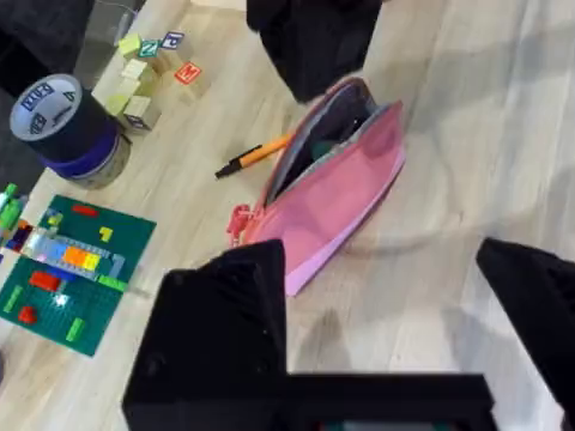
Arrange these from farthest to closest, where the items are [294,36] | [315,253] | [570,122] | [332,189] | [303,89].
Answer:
[570,122] > [315,253] > [332,189] > [303,89] > [294,36]

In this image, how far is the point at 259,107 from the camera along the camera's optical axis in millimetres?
546

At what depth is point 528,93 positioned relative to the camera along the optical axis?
469mm

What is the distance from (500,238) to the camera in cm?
41.4

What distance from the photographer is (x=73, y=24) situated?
2103mm

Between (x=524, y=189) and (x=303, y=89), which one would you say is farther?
(x=524, y=189)

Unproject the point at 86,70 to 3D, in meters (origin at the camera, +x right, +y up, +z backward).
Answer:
(-0.818, 0.592, -1.775)

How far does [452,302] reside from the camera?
40.1cm

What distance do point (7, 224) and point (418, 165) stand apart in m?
0.424

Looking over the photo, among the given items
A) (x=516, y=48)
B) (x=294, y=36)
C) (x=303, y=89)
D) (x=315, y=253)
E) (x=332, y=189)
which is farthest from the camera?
(x=516, y=48)

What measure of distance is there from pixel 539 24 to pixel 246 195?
1.269ft

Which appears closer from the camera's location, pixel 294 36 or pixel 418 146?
pixel 294 36

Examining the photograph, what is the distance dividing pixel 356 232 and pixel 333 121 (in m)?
0.115

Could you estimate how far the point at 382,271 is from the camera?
0.426m

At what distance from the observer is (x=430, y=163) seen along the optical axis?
1.514ft

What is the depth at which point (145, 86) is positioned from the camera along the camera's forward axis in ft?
1.919

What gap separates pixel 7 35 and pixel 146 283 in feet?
3.899

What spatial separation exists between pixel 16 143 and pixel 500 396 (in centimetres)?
210.8

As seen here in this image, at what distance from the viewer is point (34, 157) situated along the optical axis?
72.39 inches

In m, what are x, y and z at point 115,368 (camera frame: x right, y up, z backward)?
(-0.178, -0.158, -0.448)

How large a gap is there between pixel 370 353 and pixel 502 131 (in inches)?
10.54

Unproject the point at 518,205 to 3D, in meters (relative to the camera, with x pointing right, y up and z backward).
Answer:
(0.222, 0.010, -0.423)

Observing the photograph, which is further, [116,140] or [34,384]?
[116,140]
